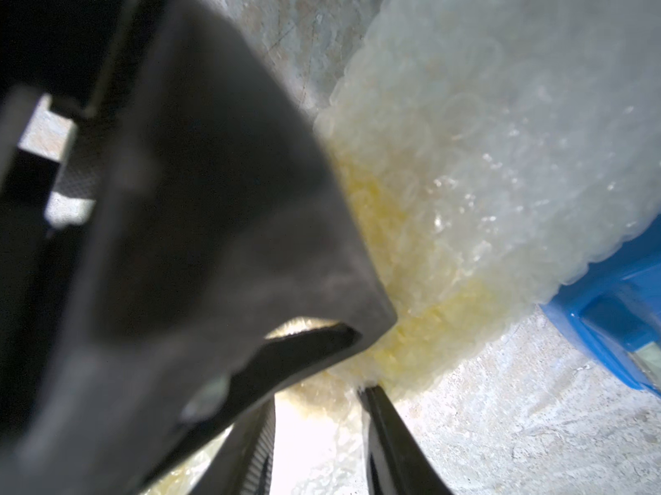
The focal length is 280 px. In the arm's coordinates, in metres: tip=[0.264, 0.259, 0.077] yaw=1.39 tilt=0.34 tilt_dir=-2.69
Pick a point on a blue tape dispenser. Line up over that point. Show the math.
Blue tape dispenser: at (635, 308)
Spot straight below the gripper: (341, 311)
Offset right in the image ≈ 0.111 m
Offset up in the image ≈ 0.027 m
Image right, in the arm's axes = (cos(yaw), sin(yaw)) = (cos(1.39), sin(1.39)) = (0.180, 0.984)
Image up, in the arm's axes = (-sin(yaw), cos(yaw)) = (-0.984, 0.180)
Move = offset right × image right + offset up × image up = 0.111 × (0.180, 0.984) + 0.027 × (-0.984, 0.180) = (-0.007, 0.114) m
New position = tip + move = (0.264, 0.259) + (-0.007, 0.114) = (0.257, 0.373) m
Length of the move = √((-0.007)² + 0.114²) = 0.114 m
Lined up before the move (within 0.02 m)? 0.114 ≥ 0.02, so no
